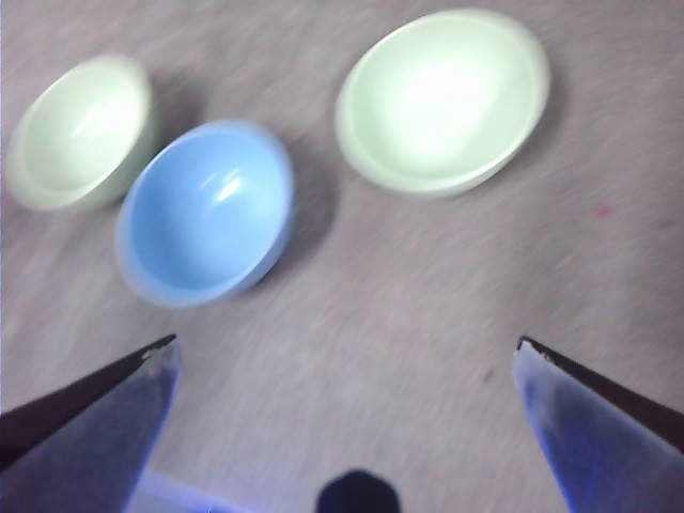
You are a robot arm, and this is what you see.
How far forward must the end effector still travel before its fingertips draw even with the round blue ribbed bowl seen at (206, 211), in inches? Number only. 11.4
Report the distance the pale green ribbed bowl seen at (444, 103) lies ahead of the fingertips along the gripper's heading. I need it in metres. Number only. 0.290
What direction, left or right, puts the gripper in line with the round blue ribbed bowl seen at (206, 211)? left
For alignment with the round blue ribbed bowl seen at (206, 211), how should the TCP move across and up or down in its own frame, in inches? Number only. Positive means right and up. [-4.9, -1.7]
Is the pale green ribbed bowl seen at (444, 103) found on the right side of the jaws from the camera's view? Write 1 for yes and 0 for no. 1
